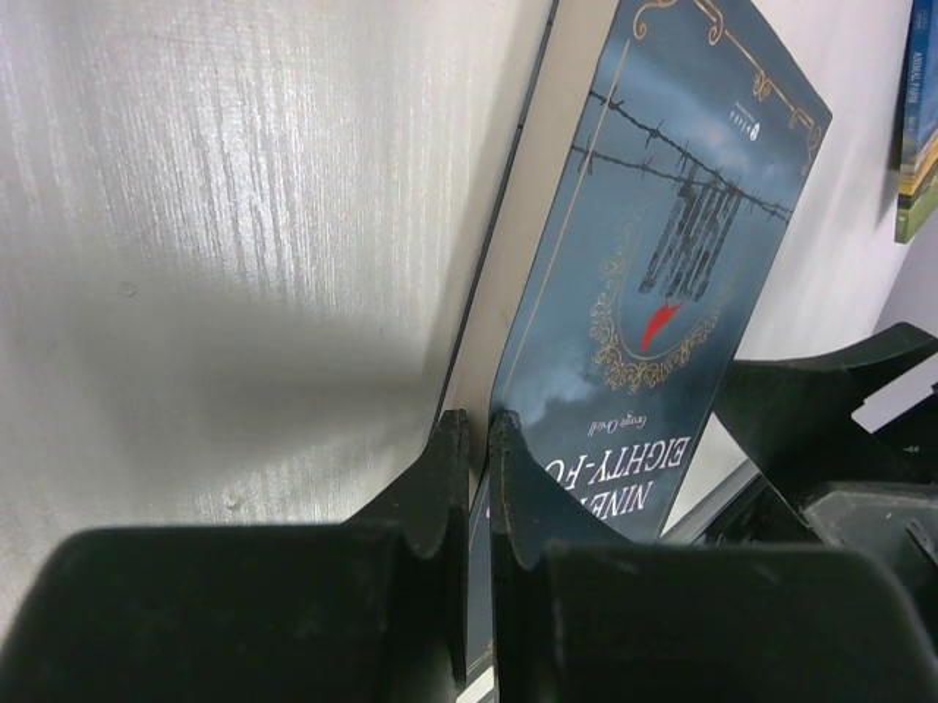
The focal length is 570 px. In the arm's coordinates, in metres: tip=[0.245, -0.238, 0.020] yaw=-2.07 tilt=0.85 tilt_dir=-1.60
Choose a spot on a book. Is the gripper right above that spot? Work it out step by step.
Book: pixel (676, 125)
Where the gripper would land: (455, 411)
Offset right in the image: about 0.053 m
Offset up in the image: about 0.069 m
Image right, in the arm's axes = (cos(yaw), sin(yaw)) = (cos(-2.07), sin(-2.07)) = (-0.479, -0.878)
Image up, in the arm's axes = (-sin(yaw), cos(yaw)) = (0.878, -0.479)
Move = offset right * image right + offset up * image up = 0.053 * (-0.479, -0.878) + 0.069 * (0.878, -0.479) = (0.035, -0.080) m
Goal = tip + move = (0.245, -0.238) + (0.035, -0.080) = (0.280, -0.318) m
Length of the move = sqrt(0.035^2 + (-0.080)^2) = 0.087 m
Lined up (within 0.02 m)? 0.087 >= 0.02, so no
